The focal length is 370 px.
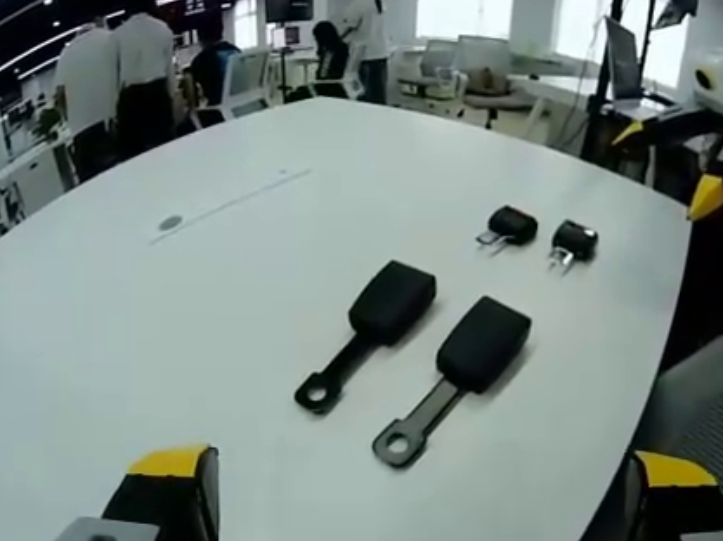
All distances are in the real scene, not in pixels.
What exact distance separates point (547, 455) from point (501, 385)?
0.212ft

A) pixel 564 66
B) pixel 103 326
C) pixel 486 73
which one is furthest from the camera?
pixel 564 66

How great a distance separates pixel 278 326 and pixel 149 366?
12.3 cm

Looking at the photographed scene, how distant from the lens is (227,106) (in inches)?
77.64

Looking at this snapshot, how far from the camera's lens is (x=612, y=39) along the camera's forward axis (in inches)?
25.01

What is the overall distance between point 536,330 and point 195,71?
2.631 meters

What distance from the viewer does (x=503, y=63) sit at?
107.49 inches

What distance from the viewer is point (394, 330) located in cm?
28.5

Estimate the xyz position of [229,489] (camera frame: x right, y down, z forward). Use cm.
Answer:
(-8.9, 13.7, 19.4)

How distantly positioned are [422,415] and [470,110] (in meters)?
2.968

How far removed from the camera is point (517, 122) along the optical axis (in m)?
2.467

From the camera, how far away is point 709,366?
180 mm

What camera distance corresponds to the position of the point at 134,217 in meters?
0.496

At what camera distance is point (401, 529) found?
173 millimetres

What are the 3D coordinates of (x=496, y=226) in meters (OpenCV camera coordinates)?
(0.155, -0.052, 0.403)

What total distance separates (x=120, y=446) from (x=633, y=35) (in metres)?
1.418

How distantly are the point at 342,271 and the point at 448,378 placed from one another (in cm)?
15.9

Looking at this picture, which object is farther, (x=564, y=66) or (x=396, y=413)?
(x=564, y=66)

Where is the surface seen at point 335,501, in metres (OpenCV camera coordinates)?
(-0.020, 0.138, 0.189)

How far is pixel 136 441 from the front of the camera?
21.4 cm

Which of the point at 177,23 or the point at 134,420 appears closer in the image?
the point at 134,420

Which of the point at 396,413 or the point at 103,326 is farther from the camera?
the point at 103,326

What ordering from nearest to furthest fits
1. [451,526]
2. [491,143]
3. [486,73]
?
[451,526] → [491,143] → [486,73]
